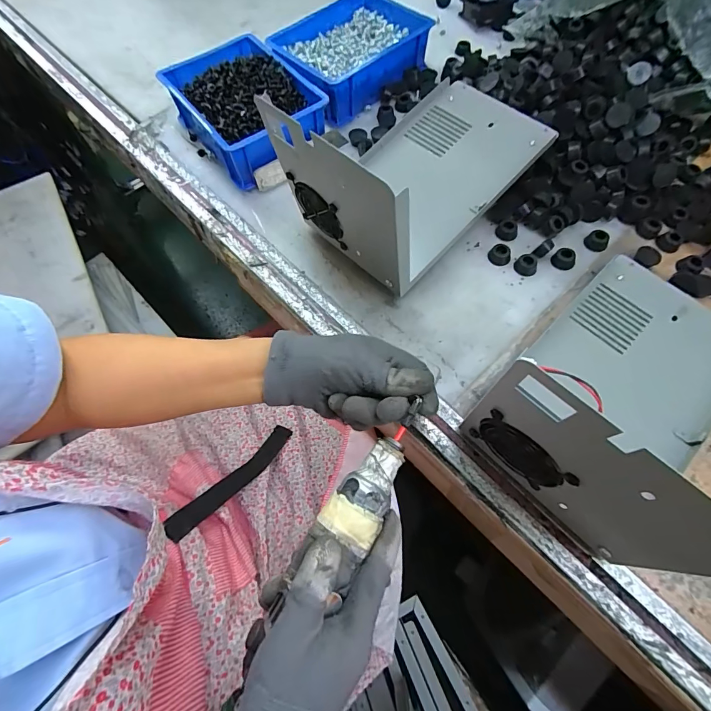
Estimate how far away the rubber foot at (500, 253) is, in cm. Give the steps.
Edge pixels: (487, 254), (511, 254)
True size ≈ 2.6 cm
Apparent size = 511 - 487 = 24 px
Focal length ≈ 390 px
Distance = focal length · true size / apparent size = 390 · 2.6 / 24 = 42.2 cm
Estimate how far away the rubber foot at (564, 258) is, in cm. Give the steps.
Edge pixels: (550, 259), (575, 259)
True size ≈ 2.8 cm
Apparent size = 575 - 550 = 25 px
Distance = focal length · true size / apparent size = 390 · 2.8 / 25 = 43.7 cm
